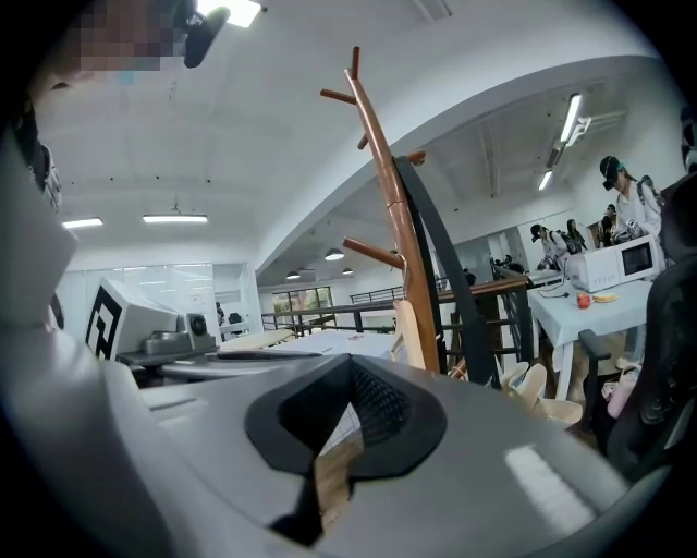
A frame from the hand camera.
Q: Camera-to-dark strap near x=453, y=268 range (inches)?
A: 7.7
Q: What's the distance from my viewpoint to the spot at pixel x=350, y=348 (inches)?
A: 40.0
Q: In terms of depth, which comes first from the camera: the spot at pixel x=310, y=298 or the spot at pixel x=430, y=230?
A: spot at pixel x=430, y=230
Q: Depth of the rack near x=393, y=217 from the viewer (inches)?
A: 9.0
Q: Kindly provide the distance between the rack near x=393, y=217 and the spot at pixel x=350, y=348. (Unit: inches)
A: 38.1
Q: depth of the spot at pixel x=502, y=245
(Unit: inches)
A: 147.0
